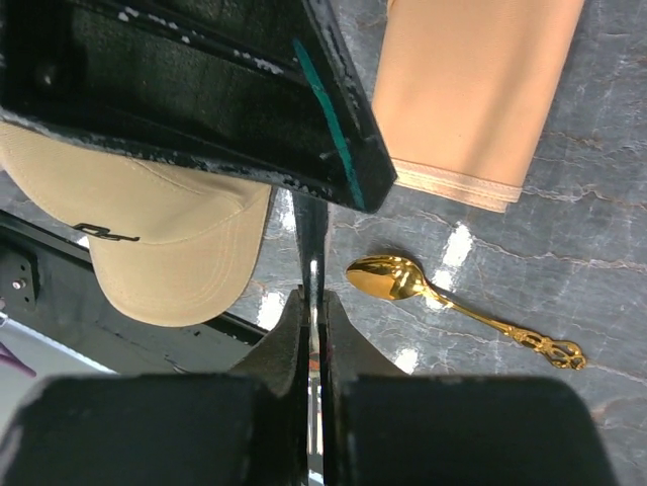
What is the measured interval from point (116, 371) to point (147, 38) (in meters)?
0.431

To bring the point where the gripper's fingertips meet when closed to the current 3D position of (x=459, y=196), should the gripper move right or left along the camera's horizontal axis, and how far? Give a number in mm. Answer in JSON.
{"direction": "right", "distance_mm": 75}

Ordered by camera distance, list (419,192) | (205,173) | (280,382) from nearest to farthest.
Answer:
(280,382) → (205,173) → (419,192)

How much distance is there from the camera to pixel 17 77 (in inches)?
2.55

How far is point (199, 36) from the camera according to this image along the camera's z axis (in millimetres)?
73

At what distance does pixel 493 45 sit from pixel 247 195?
0.164m

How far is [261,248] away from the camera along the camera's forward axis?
30.1cm

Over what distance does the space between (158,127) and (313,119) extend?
1.26 inches

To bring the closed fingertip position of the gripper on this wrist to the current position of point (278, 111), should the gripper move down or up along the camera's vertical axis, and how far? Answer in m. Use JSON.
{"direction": "up", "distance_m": 0.048}

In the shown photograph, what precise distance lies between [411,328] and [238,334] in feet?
0.497

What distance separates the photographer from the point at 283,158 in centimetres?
8.8

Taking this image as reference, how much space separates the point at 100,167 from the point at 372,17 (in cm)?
16.4

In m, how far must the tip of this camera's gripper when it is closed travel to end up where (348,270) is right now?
0.109

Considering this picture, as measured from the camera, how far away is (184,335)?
36.5 centimetres

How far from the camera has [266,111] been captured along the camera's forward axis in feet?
0.271

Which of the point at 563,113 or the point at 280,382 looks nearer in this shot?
the point at 280,382

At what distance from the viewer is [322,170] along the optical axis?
0.091m

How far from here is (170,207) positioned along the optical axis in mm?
229

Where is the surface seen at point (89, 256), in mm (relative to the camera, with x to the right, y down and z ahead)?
(-218, 12, 369)

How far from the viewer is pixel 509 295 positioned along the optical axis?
0.253 m

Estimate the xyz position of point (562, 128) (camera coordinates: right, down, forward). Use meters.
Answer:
(0.128, -0.062, 0.208)

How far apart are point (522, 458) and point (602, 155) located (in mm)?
231

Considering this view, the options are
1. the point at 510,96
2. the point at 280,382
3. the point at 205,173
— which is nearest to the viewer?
the point at 280,382

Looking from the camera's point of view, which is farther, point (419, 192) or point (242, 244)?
point (242, 244)

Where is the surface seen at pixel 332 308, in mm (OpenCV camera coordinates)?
(3, 20, 122)

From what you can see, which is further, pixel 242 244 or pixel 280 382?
pixel 242 244

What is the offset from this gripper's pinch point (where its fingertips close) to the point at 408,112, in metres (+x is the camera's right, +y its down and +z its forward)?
(0.048, -0.090, 0.060)
